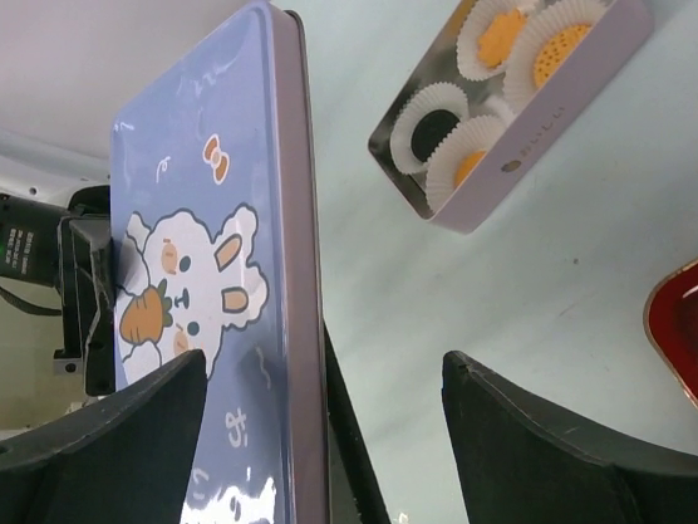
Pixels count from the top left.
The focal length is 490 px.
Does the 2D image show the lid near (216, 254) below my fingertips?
No.
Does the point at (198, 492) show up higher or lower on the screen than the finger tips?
Lower.
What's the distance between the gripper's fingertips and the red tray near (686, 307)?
~245 millimeters.
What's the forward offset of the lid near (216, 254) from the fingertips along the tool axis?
~35 millimeters.
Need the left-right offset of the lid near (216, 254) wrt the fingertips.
Left by 36 millimeters.
